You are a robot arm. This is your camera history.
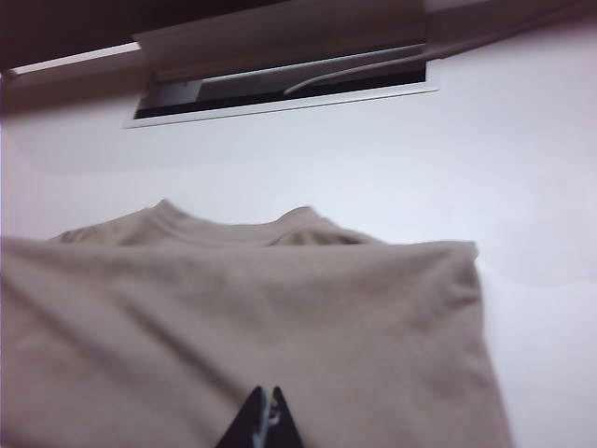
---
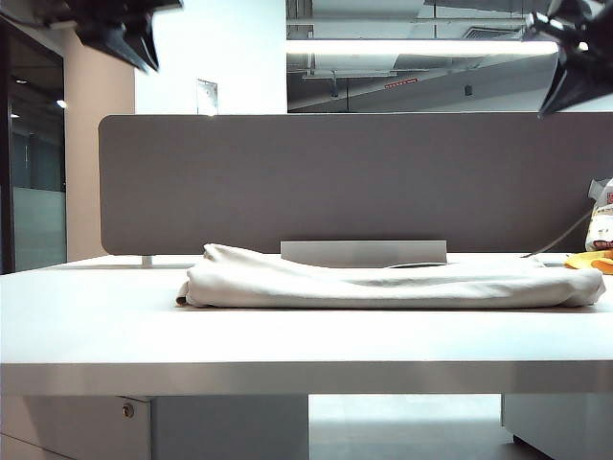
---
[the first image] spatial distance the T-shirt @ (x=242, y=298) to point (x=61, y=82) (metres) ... 0.514
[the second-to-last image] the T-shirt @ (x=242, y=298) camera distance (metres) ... 0.369
